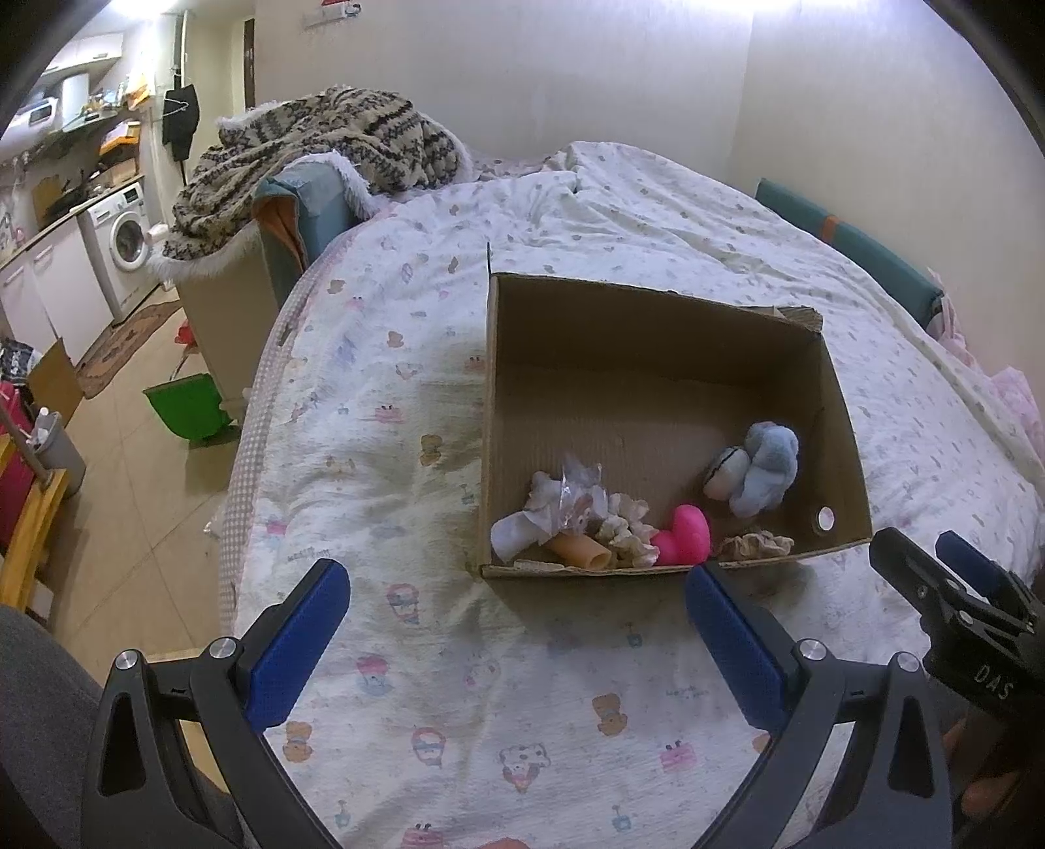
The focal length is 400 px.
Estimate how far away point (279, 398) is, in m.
0.329
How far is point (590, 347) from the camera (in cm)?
31.5
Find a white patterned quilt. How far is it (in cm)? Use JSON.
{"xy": [424, 405], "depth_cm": 35.5}
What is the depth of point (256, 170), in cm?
47.4
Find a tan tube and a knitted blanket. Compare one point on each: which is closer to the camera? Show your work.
Tan tube: at (581, 550), depth ≈ 25.3 cm
Knitted blanket: at (317, 150), depth ≈ 45.5 cm
Comparison: 25.3 < 45.5
Closer to the camera: tan tube
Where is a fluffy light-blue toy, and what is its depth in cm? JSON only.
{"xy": [768, 468], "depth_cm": 24.9}
